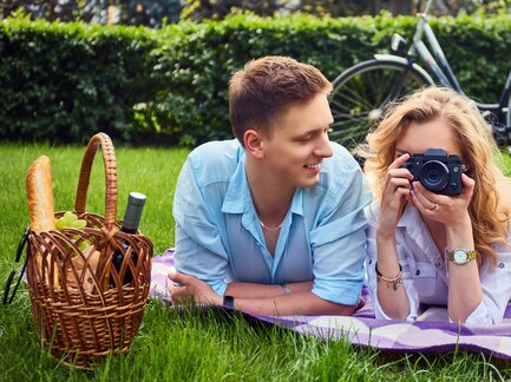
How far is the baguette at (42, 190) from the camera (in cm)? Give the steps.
Endpoints: (38, 157), (45, 232)
True size ≈ 23.2 cm
Size in pixels = √((45 - 38)² + (232 - 157)²) = 75 px
Focal length ≈ 840 px
Depth = focal length · true size / size in pixels = 840 · 23.2 / 75 = 259.8 cm
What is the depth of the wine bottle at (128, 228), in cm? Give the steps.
Endpoints: (144, 195), (122, 284)
True size ≈ 25.9 cm
Size in pixels = √((144 - 122)² + (284 - 195)²) = 92 px
Depth = focal length · true size / size in pixels = 840 · 25.9 / 92 = 236.5 cm
